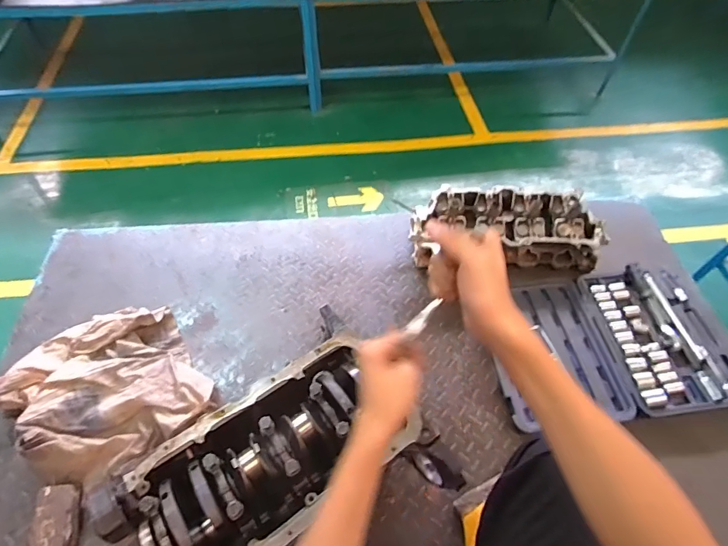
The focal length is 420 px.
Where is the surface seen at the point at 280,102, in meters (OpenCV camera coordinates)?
(-0.508, -1.033, 2.545)

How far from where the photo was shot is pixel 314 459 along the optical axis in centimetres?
65.0

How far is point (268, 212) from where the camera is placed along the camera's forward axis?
2103mm

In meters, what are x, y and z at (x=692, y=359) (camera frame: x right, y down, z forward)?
(0.745, 0.195, 0.958)

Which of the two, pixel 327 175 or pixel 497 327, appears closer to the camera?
pixel 497 327

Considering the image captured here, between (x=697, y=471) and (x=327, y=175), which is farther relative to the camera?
(x=327, y=175)

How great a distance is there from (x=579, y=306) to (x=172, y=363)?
98.7 cm

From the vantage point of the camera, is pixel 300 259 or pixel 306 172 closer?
pixel 300 259

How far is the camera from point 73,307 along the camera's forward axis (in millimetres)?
1072

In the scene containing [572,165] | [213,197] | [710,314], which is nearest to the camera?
[710,314]

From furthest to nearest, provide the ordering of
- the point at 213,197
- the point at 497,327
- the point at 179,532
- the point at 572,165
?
the point at 572,165 > the point at 213,197 > the point at 179,532 > the point at 497,327

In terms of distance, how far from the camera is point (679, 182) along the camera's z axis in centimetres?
217.0

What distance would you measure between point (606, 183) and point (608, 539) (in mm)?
2314

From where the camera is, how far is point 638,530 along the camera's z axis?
356 millimetres

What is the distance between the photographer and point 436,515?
0.825 metres

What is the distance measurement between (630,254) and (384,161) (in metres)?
1.466

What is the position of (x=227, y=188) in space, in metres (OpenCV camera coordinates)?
(-0.697, -0.432, 2.143)

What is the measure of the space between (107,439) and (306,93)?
2165 millimetres

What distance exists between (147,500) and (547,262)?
1.005 metres

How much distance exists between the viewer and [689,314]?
3.357 feet

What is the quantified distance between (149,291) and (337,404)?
700 mm

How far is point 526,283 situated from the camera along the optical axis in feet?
3.608

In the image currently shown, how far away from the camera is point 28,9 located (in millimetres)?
2064
